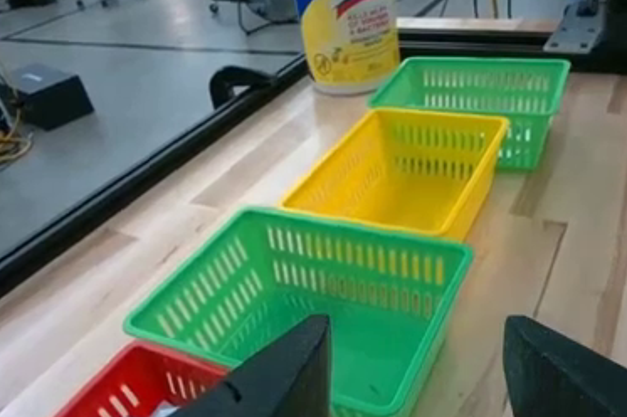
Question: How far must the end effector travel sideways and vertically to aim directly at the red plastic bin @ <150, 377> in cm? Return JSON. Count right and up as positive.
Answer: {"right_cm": -11.7, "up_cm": -9.6}

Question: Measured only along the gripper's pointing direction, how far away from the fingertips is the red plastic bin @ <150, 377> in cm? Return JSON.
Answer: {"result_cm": 12.8}

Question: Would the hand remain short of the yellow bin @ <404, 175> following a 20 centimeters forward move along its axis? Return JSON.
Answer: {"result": true}

